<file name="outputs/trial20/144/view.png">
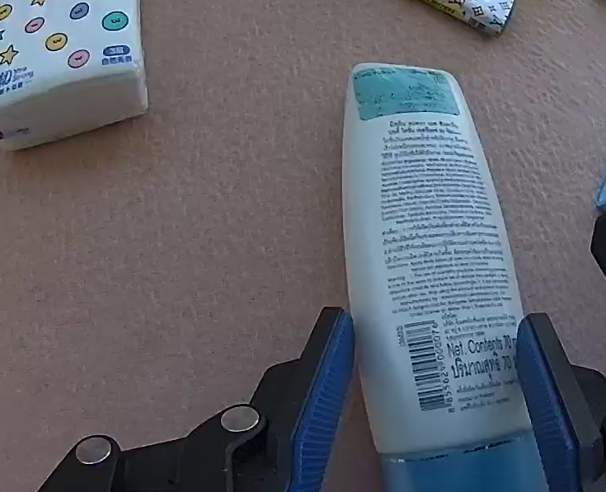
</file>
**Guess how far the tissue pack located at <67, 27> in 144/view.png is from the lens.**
13.1 cm.

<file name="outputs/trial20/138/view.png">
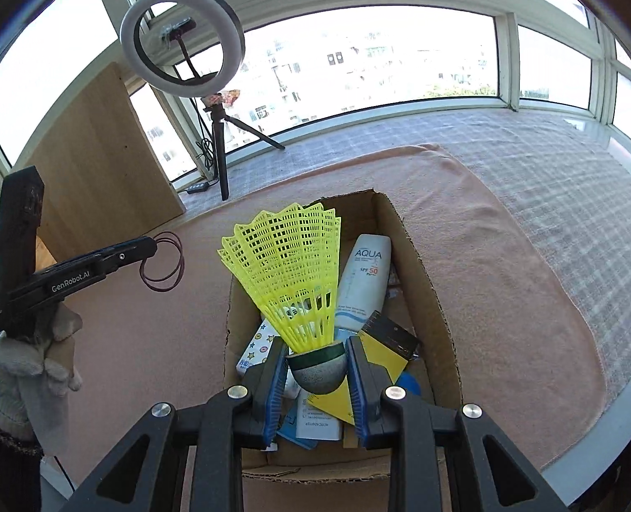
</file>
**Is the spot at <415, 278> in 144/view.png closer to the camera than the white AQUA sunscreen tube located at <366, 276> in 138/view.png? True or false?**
True.

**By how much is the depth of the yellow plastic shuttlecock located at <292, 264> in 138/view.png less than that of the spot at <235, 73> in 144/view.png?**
5.3 cm.

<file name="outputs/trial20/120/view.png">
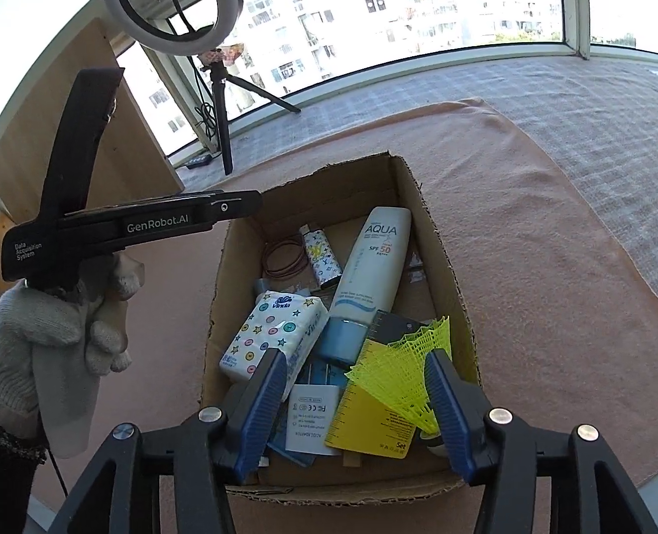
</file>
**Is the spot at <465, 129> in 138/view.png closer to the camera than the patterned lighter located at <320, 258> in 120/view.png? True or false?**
False.

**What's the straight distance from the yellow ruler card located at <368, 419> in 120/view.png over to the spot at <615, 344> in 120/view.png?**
19.8 cm.

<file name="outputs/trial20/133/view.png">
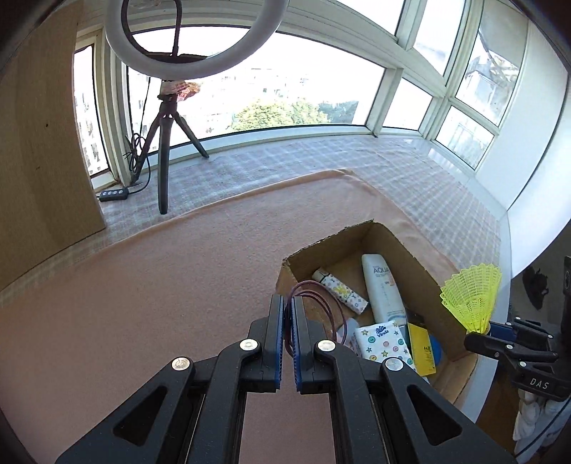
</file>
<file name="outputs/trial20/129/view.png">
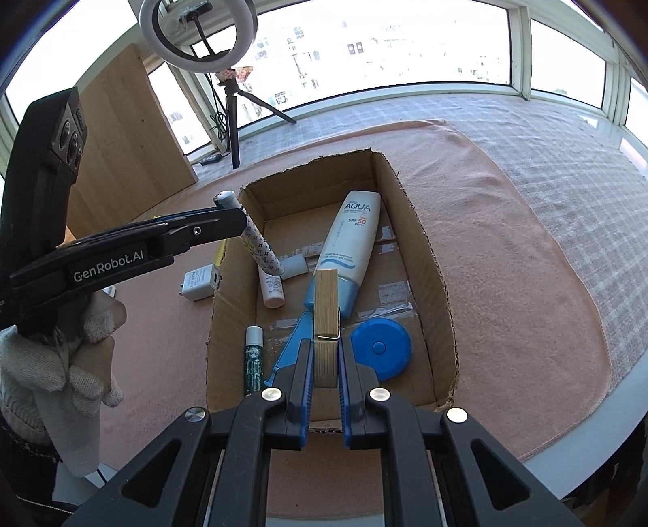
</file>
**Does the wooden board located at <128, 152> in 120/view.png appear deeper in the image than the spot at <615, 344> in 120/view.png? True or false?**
True.

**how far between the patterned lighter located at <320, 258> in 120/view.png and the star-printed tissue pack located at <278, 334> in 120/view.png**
9.8 cm.

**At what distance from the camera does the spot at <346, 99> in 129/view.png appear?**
50.0 cm.

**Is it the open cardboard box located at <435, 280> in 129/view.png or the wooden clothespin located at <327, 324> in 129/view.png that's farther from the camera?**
The open cardboard box.

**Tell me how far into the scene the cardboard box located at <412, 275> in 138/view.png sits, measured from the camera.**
21.6 cm.

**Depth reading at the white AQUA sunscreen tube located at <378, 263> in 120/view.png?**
23.5 cm.

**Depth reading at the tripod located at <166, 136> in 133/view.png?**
28.4 cm.

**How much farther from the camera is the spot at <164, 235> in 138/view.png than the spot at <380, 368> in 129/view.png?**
30.8 cm.

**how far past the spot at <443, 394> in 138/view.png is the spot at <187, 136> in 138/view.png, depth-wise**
33.2 cm.

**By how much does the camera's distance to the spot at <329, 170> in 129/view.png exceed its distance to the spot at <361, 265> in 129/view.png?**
5.6 cm.

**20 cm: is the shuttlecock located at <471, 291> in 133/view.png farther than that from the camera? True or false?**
False.

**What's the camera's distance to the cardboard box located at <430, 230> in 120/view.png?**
20.9 cm.

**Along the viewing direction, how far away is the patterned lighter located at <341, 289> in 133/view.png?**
26.7 cm.

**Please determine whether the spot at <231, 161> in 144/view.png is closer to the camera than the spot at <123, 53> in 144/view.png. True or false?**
False.

